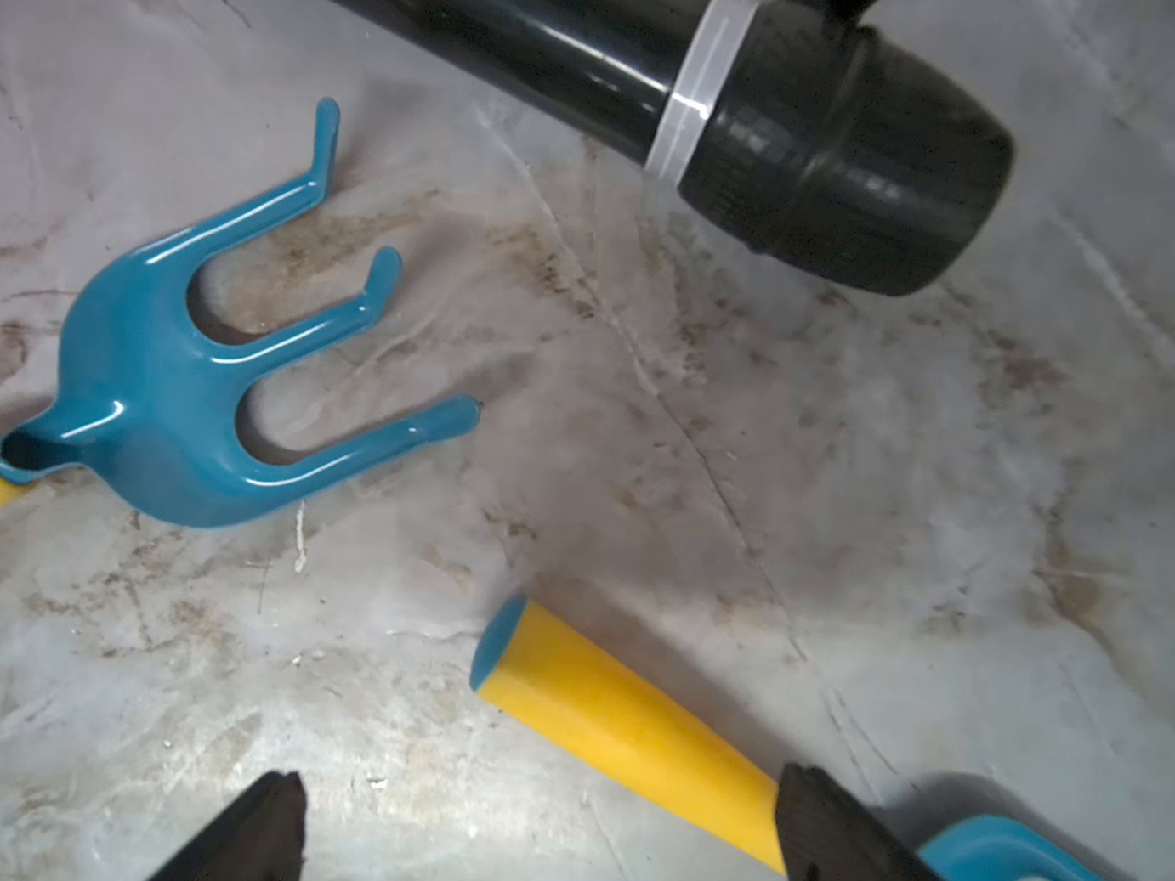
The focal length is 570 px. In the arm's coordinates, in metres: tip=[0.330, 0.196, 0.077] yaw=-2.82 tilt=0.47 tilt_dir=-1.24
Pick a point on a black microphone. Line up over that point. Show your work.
Black microphone: pixel (800, 133)
Going straight down, the gripper lands at: (550, 702)
Offset right in the picture ≈ 0.050 m
Offset up in the picture ≈ 0.115 m
Picture right, in the arm's axes = (cos(yaw), sin(yaw)) = (cos(-2.82), sin(-2.82)) = (-0.949, -0.316)
Picture up, in the arm's axes = (-sin(yaw), cos(yaw)) = (0.316, -0.949)
Move = offset right × picture right + offset up × picture up = 0.050 × (-0.949, -0.316) + 0.115 × (0.316, -0.949) = (-0.011, -0.125) m
New position = tip + move = (0.330, 0.196) + (-0.011, -0.125) = (0.319, 0.071) m
Length of the move = √((-0.011)² + (-0.125)²) = 0.125 m
Lined up already (within 0.02 m)? 0.125 ≥ 0.02, so no
